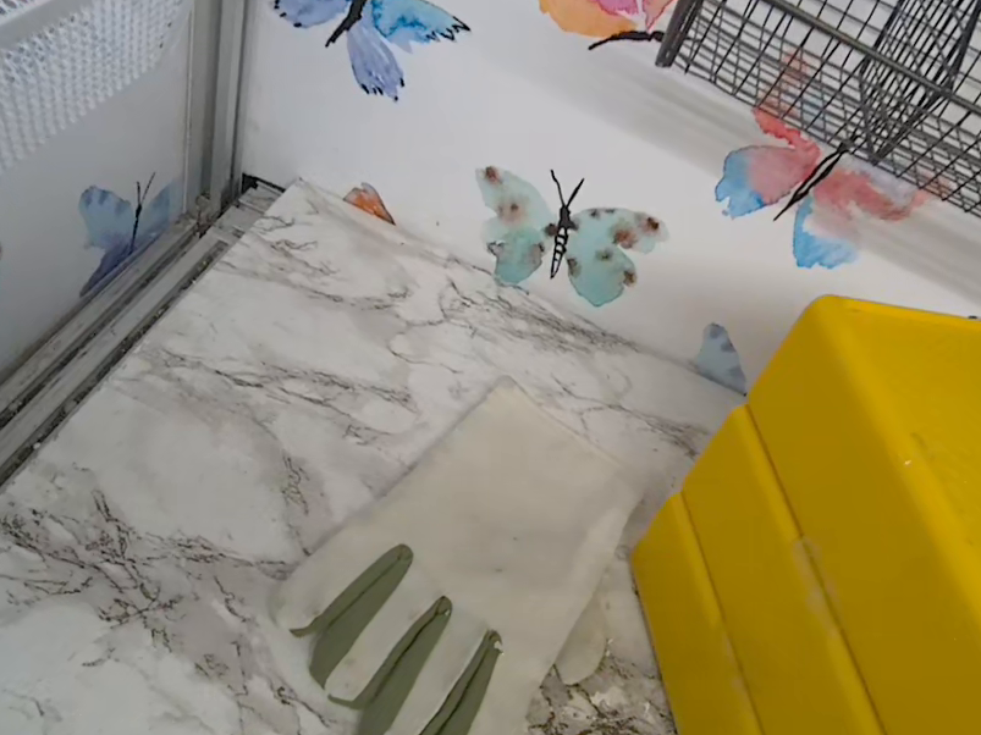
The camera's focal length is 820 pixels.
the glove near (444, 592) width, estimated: 0.137 m
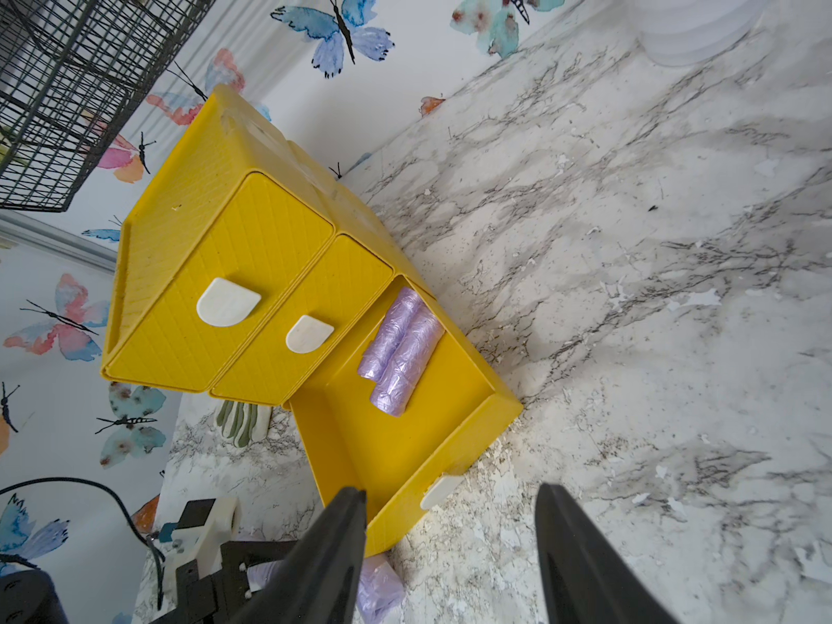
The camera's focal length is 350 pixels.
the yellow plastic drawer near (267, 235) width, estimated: 0.068 m
